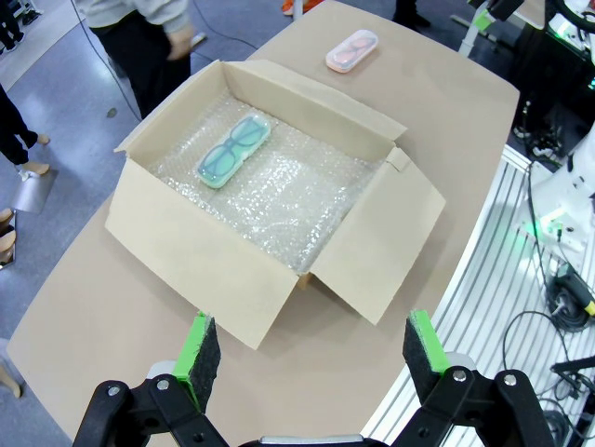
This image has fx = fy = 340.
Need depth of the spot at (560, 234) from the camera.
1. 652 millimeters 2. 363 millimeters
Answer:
1. 652 millimeters
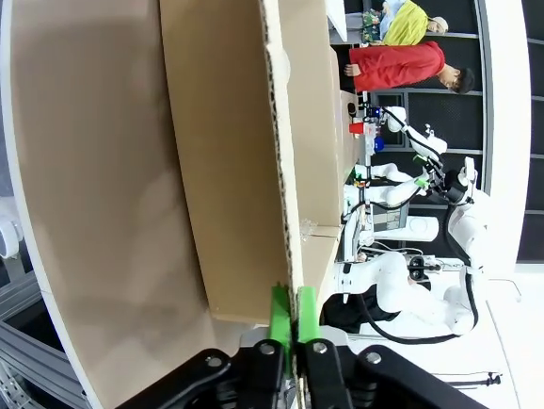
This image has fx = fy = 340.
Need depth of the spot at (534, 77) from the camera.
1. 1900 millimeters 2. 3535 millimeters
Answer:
2. 3535 millimeters
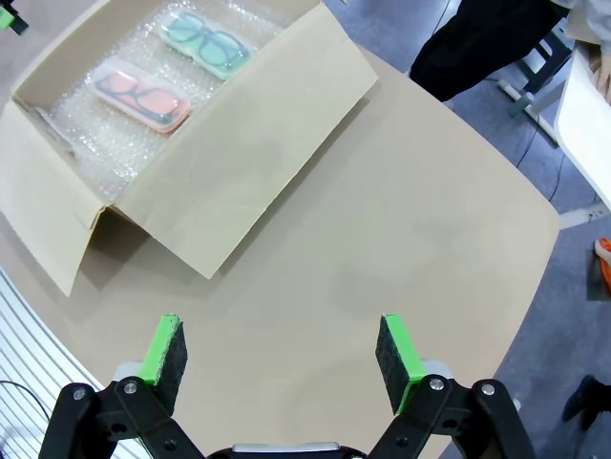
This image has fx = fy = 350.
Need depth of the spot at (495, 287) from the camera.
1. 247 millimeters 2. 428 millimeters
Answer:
2. 428 millimeters
